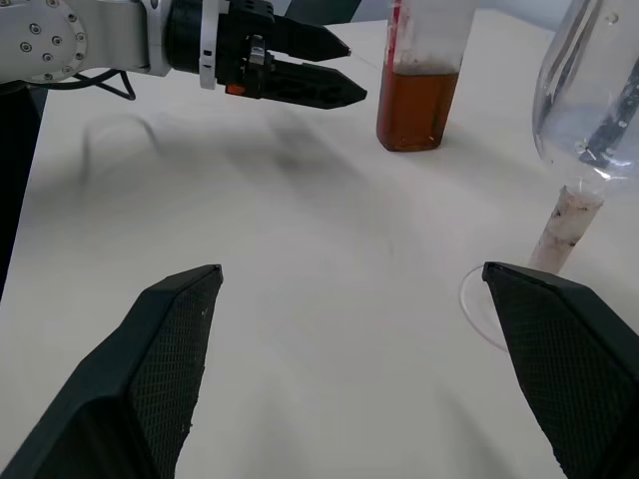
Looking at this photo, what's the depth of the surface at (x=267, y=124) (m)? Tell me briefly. Close to 0.387 m.
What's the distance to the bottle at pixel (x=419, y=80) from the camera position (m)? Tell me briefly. 0.313 m or so.
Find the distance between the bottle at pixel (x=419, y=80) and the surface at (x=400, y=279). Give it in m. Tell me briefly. About 0.174 m.
